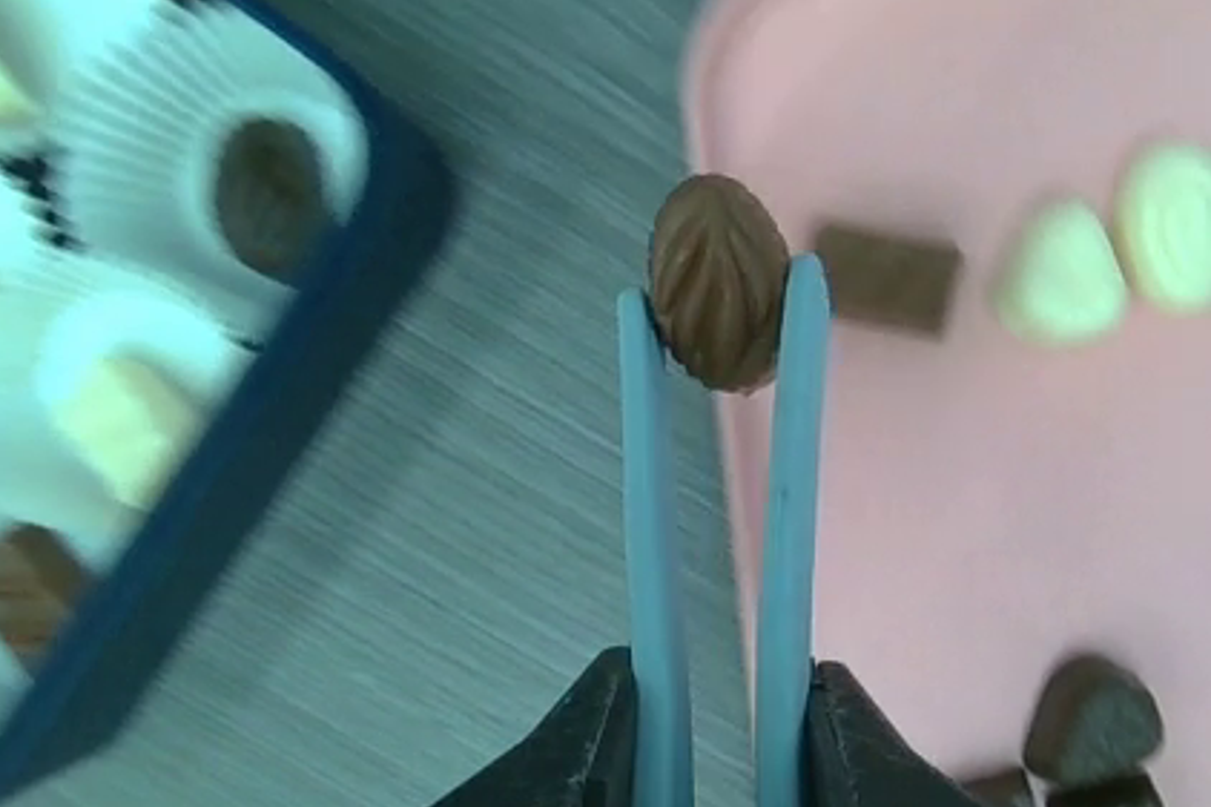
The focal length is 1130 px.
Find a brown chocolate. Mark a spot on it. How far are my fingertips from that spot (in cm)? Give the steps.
Where the fingertips would meet: pixel (729, 683), depth ≈ 14.9 cm
Brown chocolate: pixel (715, 282), depth ≈ 17.5 cm
Forward = object depth − fingertip depth = 17.5 − 14.9 = 2.6 cm
Right of the fingertips ≈ -0.3 cm
Down from the fingertips ≈ -5.9 cm
Distance = √(forward² + right² + down²) = √(2.6² + (-0.3)² + (-5.9)²) = 6.5 cm
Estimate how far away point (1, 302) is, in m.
0.239
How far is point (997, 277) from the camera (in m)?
0.255
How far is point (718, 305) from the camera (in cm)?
17.5
